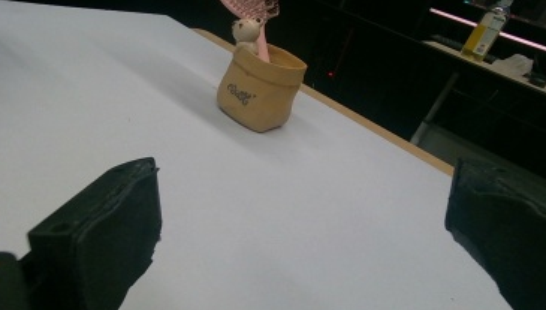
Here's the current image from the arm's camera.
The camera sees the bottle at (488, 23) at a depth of 1116 millimetres.
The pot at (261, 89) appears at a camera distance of 324 millimetres.
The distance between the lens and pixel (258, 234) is 225 millimetres.
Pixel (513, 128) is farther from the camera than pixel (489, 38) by 354 millimetres.
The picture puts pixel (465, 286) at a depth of 244 millimetres.
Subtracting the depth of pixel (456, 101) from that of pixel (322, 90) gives 442 millimetres.
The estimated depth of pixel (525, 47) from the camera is 1313 millimetres.
